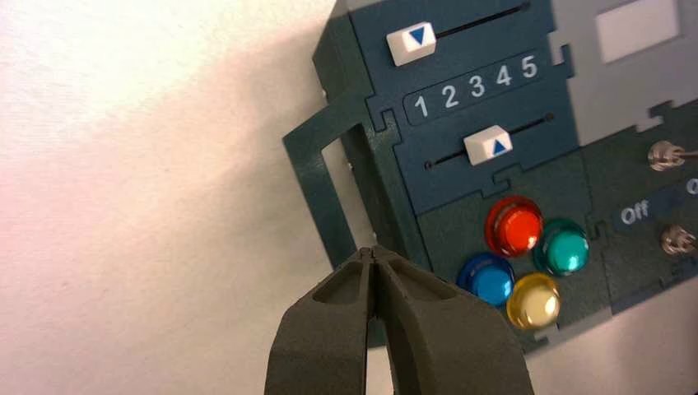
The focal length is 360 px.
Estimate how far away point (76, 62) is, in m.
0.215
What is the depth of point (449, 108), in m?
0.175
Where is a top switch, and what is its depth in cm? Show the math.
Position in the image: (413, 40)
Edges: (391, 51), (435, 35)
Size in pixels = √((435 − 391)² + (51 − 35)²) = 47 px
Physical size ≈ 2.0 cm
Depth = focal length × physical size ÷ size in pixels = 360 × 2.0 ÷ 47 = 15.3 cm
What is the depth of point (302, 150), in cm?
16.6
